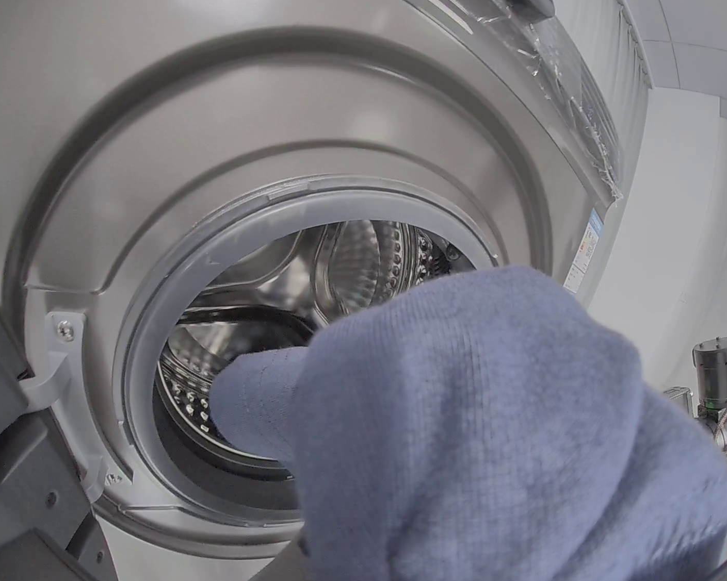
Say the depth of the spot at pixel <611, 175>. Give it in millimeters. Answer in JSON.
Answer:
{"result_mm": 214}
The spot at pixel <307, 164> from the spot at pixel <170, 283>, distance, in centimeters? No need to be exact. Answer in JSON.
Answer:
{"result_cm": 8}
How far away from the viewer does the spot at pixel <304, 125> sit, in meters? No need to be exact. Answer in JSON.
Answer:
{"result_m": 0.11}
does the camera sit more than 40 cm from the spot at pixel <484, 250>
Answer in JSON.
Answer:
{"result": false}
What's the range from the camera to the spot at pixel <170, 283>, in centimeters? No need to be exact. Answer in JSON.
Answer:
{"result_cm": 10}
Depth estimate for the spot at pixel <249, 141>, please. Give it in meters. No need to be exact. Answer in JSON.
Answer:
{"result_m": 0.10}
